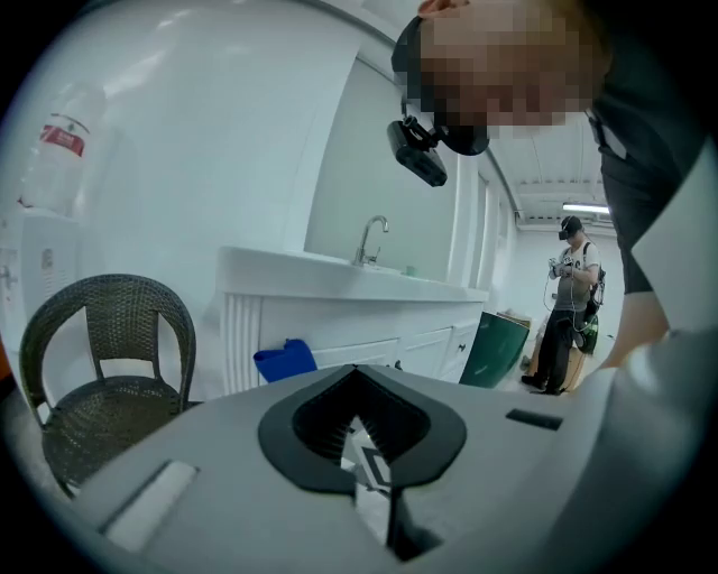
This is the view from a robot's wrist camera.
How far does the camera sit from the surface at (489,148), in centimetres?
approx. 160.2 cm
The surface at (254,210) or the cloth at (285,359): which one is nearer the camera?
the cloth at (285,359)
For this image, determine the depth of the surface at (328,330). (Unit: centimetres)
approx. 26.5 cm
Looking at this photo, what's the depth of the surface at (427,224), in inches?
approx. 54.9 in
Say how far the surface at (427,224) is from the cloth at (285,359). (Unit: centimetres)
approx. 152.9 cm
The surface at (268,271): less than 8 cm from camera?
no
